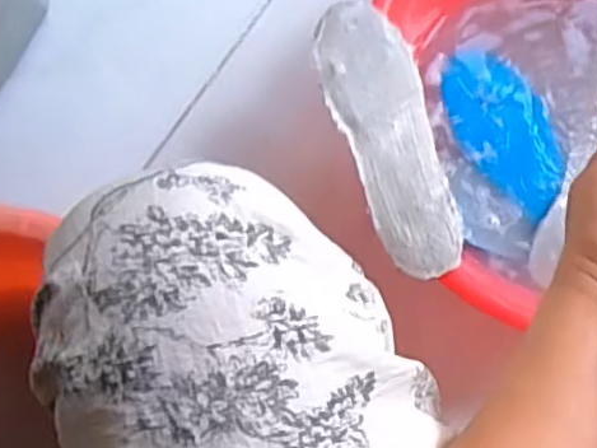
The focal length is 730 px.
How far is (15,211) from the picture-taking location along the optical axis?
1.998 feet

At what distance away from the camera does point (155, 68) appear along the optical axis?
0.87 metres

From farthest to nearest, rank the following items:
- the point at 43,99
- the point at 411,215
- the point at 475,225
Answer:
the point at 43,99 > the point at 475,225 > the point at 411,215

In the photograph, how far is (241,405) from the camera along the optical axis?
0.856 ft

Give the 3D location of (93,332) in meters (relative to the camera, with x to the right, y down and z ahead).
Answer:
(-0.072, 0.038, 0.261)

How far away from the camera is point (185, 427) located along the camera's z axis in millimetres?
258

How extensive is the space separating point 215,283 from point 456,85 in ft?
1.56

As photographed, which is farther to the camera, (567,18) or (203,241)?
(567,18)

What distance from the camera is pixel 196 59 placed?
2.953 feet

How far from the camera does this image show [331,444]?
0.28 metres

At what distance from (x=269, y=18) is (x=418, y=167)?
0.30m

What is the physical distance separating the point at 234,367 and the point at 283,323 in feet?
0.08

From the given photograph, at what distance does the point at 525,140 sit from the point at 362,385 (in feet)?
1.43

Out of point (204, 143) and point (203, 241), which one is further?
point (204, 143)

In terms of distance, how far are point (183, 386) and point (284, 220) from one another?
0.07m

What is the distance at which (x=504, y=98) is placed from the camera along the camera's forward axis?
670 mm

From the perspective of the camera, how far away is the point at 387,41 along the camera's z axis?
591mm

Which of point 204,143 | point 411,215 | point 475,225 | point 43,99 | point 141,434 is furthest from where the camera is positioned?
point 43,99

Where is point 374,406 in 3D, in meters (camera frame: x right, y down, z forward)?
(0.033, 0.079, 0.311)

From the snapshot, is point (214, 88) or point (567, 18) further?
point (214, 88)

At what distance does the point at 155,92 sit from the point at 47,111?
12.6cm

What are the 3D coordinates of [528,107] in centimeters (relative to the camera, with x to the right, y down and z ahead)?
(21.6, -10.9, 67.0)

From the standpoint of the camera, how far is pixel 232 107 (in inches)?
29.19
